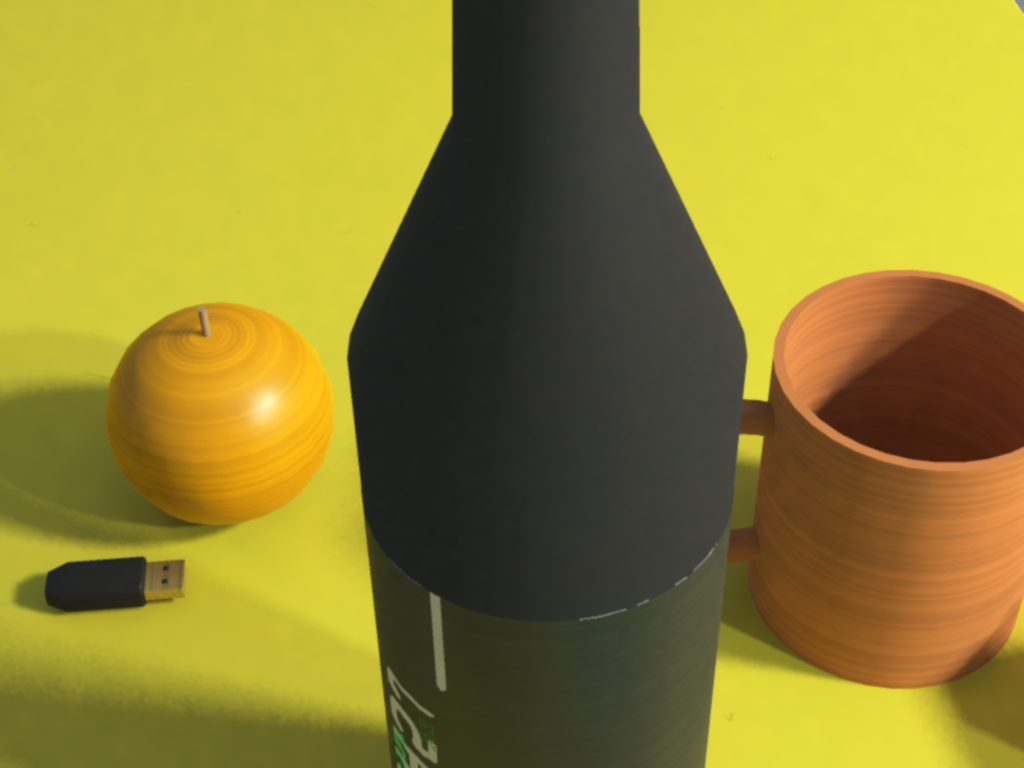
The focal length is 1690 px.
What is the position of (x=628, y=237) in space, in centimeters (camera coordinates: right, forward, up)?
(2.0, 28.3, 2.5)

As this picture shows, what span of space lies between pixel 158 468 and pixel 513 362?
24.4 centimetres

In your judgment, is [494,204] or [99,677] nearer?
[494,204]

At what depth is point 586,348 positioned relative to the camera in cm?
28.6

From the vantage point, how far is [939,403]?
0.52m

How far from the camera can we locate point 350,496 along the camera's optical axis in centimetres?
55.0

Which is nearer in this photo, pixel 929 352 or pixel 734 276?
pixel 929 352

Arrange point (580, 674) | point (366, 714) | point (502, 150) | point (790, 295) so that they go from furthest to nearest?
point (790, 295)
point (366, 714)
point (580, 674)
point (502, 150)

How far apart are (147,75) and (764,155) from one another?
27.2 centimetres

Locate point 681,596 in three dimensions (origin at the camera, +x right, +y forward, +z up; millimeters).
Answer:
(33, 328, -41)

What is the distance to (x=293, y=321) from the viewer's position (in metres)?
0.62

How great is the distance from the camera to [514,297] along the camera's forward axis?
11.13 inches

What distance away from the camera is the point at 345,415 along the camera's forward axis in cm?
57.9

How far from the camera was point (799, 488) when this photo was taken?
46.0cm

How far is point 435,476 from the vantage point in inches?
11.80

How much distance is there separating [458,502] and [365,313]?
0.134ft

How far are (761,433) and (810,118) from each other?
278 millimetres
